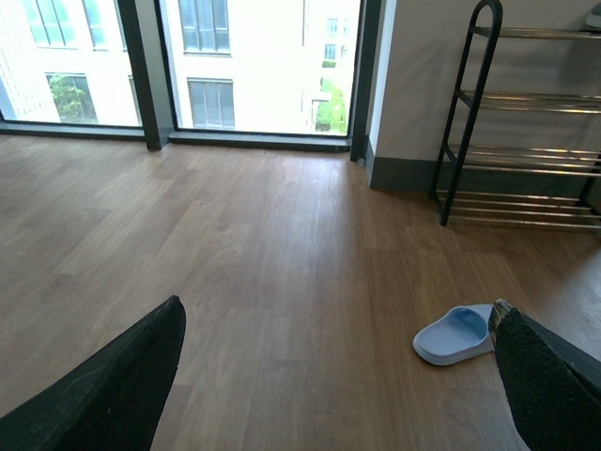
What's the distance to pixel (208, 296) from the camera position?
I'd say 0.830 metres.

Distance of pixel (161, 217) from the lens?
Maybe 1.105 metres.

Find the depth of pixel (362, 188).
It's 1.267 metres away.

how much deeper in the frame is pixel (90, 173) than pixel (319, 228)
0.292 metres farther.

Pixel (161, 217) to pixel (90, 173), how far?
Roughly 0.464 metres in a straight line.

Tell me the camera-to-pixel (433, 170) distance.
I'd estimate 1.247 metres.

